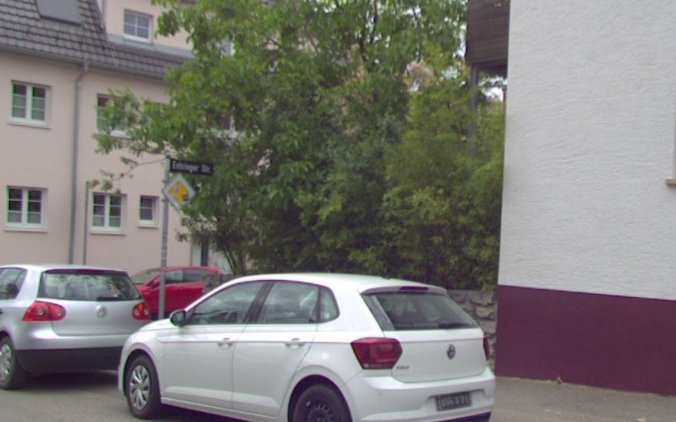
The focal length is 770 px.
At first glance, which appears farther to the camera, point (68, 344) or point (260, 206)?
point (260, 206)

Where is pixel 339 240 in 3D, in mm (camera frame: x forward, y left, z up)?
(11778, -49, -445)

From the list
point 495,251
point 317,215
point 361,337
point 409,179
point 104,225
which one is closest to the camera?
point 361,337

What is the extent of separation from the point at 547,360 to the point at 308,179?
4607 millimetres

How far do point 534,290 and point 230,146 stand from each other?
18.5 ft

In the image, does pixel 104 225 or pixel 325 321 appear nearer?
pixel 325 321

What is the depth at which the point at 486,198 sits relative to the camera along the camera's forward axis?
32.6 ft

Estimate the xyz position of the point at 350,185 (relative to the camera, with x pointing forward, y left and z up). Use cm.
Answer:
(1138, -21, 36)

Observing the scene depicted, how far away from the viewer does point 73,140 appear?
23298 mm

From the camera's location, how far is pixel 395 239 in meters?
11.4

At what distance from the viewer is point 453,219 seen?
415 inches

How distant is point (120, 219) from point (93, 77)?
4262mm

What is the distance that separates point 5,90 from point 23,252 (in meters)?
4.40

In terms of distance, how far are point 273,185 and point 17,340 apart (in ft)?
16.1

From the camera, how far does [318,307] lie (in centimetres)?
600

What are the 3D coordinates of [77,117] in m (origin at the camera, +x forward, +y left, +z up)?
(23.34, 7.59, 2.65)

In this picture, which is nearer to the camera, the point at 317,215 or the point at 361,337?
the point at 361,337

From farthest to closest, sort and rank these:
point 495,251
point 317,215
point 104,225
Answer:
point 104,225 → point 317,215 → point 495,251

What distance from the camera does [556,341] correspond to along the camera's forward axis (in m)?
9.08

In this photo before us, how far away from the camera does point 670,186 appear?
819 centimetres

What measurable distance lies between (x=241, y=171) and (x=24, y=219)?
12.1 m

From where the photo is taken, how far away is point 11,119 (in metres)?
22.5

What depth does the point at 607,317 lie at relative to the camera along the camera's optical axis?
863cm
